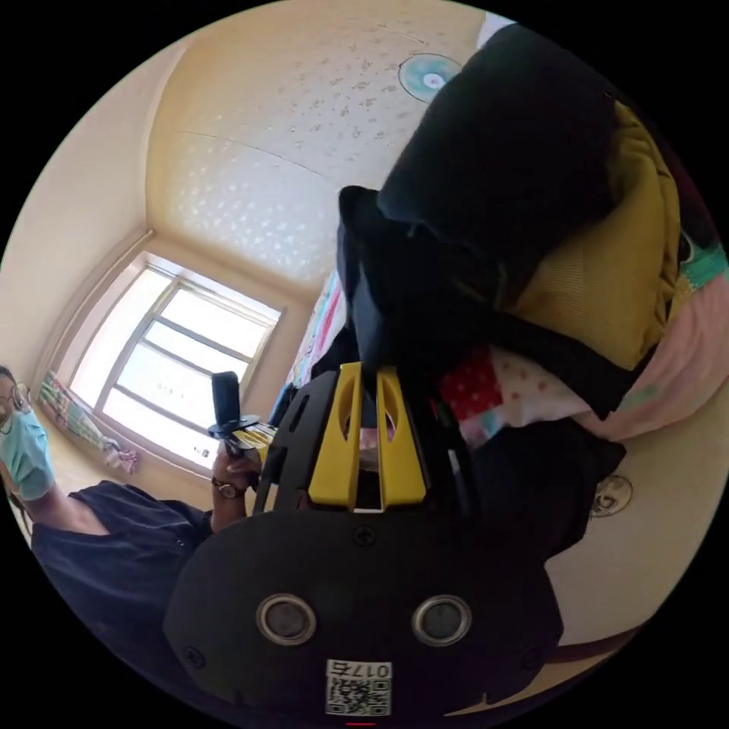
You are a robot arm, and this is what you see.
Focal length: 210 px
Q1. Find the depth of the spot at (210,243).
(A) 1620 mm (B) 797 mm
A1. A

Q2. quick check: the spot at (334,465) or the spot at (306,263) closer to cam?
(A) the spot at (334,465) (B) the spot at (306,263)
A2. A

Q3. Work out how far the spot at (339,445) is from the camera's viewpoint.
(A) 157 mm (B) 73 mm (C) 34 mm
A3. B

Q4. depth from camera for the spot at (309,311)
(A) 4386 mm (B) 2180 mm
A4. B

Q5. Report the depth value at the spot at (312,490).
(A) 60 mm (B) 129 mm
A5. A

